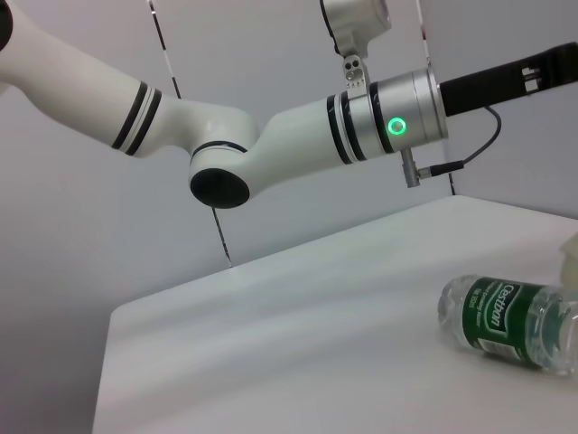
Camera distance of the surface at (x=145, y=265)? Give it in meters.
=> Around 0.837 m.
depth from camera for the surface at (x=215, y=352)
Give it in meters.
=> Approximately 0.593 m.
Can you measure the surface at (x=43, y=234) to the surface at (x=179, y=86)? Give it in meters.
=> They're about 0.288 m apart.
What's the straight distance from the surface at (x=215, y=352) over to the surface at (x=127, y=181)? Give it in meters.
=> About 0.332 m apart.
